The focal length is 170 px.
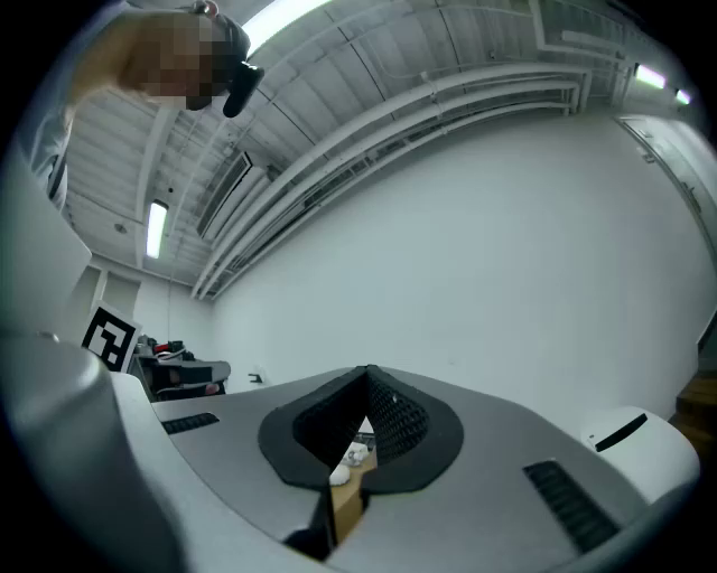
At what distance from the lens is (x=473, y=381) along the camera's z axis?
65.8 centimetres

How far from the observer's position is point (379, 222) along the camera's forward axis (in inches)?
48.55

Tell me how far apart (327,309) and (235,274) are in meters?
1.981

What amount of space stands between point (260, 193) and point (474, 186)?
5.881ft

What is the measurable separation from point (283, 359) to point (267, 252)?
4.706 feet

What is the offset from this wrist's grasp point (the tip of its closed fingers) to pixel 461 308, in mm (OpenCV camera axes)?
(497, 64, 686)

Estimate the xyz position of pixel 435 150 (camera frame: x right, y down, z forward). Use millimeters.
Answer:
(611, -1177, 1178)

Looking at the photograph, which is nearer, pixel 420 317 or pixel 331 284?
pixel 420 317

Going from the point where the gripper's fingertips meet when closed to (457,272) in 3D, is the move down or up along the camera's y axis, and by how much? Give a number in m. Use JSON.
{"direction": "up", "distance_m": 0.123}

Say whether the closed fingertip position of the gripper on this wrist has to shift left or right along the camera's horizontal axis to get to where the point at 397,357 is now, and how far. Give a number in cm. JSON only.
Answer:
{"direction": "right", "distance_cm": 18.4}

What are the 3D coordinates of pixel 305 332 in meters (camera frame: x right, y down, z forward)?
(-0.475, 0.380, 1.280)

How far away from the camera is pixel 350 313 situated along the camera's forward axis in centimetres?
111.9

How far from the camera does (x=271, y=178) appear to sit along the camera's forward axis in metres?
1.289

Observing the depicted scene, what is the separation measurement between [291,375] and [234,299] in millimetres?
1786

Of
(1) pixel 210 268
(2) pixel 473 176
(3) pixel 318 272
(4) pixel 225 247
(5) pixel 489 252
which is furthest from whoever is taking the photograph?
(1) pixel 210 268

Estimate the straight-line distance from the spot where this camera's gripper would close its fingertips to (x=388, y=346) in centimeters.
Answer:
88.2

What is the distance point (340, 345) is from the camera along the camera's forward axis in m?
1.086

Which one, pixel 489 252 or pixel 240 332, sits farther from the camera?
pixel 240 332

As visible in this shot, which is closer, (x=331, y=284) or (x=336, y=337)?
(x=336, y=337)

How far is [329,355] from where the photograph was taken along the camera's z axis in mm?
1104

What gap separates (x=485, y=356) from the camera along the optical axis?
666 millimetres

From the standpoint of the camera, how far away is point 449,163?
3.505 feet

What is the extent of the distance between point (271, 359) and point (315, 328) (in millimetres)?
650

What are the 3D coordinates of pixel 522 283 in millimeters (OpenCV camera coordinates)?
(785, -9, 661)

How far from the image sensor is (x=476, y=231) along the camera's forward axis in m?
0.853

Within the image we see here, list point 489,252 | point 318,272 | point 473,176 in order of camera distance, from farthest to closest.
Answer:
point 318,272 > point 473,176 > point 489,252

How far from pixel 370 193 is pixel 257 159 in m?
1.085
